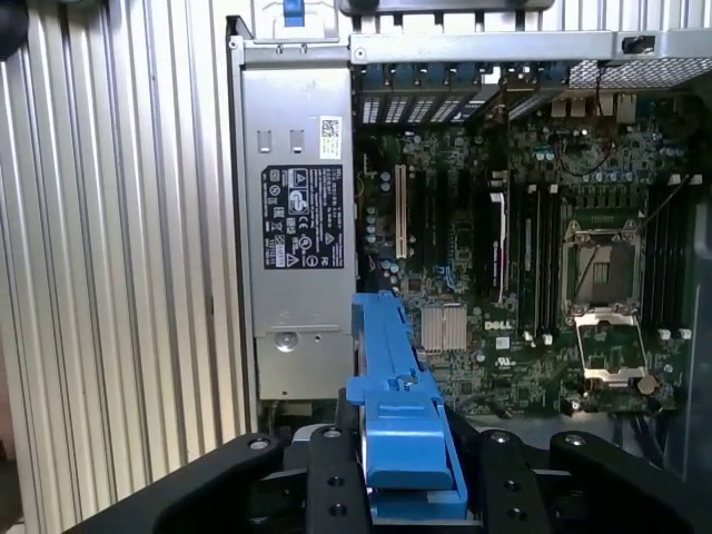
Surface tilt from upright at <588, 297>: 86°
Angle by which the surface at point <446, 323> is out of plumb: 86°
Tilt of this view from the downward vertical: 6°
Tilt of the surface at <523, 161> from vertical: 86°
